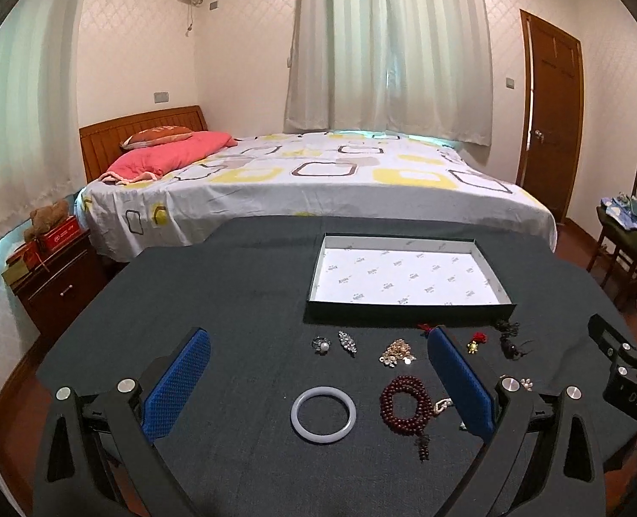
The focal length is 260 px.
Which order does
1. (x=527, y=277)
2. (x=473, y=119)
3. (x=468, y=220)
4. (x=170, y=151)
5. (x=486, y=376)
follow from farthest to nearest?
(x=473, y=119)
(x=170, y=151)
(x=468, y=220)
(x=527, y=277)
(x=486, y=376)

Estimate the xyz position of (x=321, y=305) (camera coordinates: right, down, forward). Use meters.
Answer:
(0.004, 0.066, 0.365)

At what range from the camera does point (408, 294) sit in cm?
41.0

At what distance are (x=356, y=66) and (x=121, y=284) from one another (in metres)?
1.979

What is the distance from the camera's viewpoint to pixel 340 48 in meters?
1.484

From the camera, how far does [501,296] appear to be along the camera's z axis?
0.365 m

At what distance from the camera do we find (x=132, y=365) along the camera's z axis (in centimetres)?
28.6

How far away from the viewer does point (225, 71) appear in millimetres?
1759

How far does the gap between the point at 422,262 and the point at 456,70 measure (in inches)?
74.70

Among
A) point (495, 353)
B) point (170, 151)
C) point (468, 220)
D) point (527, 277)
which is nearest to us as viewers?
point (495, 353)

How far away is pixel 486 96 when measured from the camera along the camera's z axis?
145.9cm

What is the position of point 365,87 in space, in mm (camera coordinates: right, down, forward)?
(350, -1275, 1639)

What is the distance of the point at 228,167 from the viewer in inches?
40.42

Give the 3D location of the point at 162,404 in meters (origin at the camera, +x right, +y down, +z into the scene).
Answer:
(-0.051, 0.047, 0.064)

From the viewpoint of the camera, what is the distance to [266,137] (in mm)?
1908

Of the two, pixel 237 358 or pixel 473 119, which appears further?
pixel 473 119

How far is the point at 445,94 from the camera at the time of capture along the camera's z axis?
4.999 ft

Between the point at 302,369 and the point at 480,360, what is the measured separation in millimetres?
258

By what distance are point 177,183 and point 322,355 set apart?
87.6 centimetres

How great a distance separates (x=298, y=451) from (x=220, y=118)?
245.6 cm

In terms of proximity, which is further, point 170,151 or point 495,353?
point 170,151

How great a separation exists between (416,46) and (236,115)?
1592mm

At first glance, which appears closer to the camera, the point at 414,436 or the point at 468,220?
the point at 414,436
